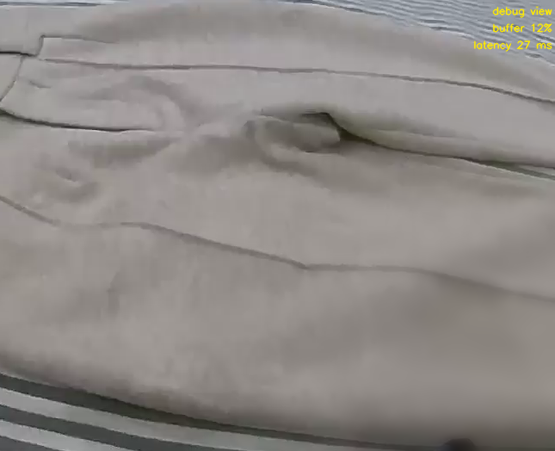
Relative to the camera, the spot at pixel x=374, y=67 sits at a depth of 47.7 cm.
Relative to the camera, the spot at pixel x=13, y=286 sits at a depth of 27.8 cm.
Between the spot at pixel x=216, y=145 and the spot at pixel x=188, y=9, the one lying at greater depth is the spot at pixel x=188, y=9.
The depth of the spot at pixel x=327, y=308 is 30.0 cm.
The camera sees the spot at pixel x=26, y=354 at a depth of 25.1 cm.
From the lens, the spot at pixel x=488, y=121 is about 44.5 cm away.
